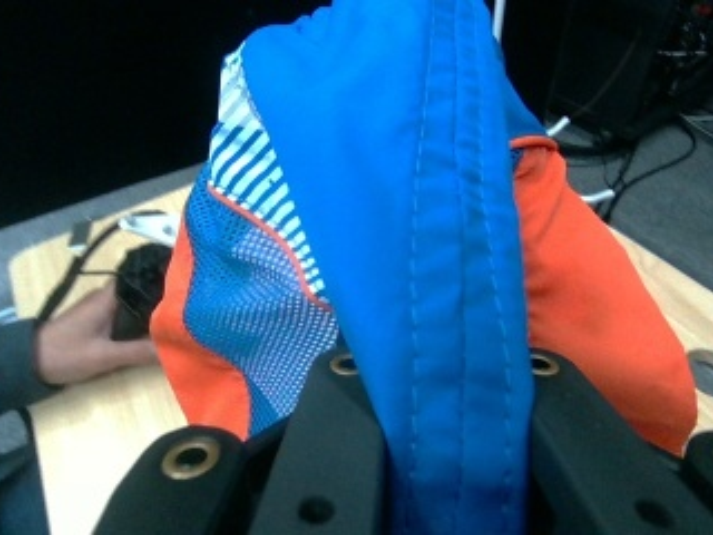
Prompt: Which is further off, the spot at pixel [114, 201] or the spot at pixel [141, 290]?
Response: The spot at pixel [114, 201]

Prompt: Which is further off, the spot at pixel [168, 168] or the spot at pixel [110, 108]?
Response: The spot at pixel [168, 168]

Prompt: Which is further off, the spot at pixel [687, 27] or the spot at pixel [190, 36]?
Response: The spot at pixel [687, 27]

Prompt: How far away from the viewer does the spot at pixel [25, 360] sit in m? No need to be exact.
Response: Roughly 0.4 m

Prompt: Please compute the straight-line distance between the spot at pixel [141, 290] and the spot at pixel [168, 168]. Answer in m. No need to be exact.
Response: Roughly 1.3 m

Prompt: How far is it from the spot at pixel [687, 27] over to the spot at pixel [114, 201] in m? No need to be exact.
Response: Roughly 2.0 m

